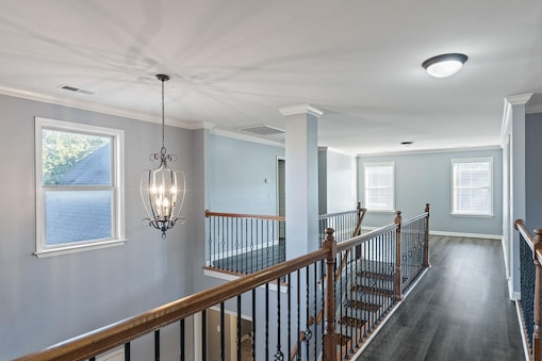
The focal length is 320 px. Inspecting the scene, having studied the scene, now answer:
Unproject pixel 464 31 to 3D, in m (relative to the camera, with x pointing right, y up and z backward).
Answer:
(1.36, 1.04, -2.18)

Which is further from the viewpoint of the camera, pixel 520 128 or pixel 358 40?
pixel 520 128

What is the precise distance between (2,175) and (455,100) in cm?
518

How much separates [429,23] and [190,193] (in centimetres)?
437

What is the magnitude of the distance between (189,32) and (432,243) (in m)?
6.96

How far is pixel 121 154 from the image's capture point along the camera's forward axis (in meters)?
4.64

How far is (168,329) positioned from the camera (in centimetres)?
501

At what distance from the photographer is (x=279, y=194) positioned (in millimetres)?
7827

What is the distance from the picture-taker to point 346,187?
9263mm

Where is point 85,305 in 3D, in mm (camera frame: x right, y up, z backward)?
(-2316, -1577, -4158)

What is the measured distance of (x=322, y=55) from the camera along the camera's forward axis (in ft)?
8.74

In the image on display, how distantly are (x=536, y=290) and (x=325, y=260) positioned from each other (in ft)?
4.61

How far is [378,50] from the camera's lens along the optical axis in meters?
2.53

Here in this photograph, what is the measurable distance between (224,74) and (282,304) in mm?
3300

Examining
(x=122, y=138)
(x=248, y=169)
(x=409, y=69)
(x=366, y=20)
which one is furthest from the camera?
(x=248, y=169)

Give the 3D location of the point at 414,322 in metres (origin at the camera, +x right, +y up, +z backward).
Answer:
(1.43, -1.41, -3.00)

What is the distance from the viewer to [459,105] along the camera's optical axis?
4101 millimetres

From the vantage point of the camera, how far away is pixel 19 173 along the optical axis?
12.2 ft

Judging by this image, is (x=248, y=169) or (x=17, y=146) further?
(x=248, y=169)

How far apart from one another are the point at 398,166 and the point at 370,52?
282 inches

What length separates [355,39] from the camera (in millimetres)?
2372

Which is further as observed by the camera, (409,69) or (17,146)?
(17,146)

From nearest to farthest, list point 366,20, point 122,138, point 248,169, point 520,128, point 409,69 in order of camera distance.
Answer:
point 366,20 → point 409,69 → point 520,128 → point 122,138 → point 248,169
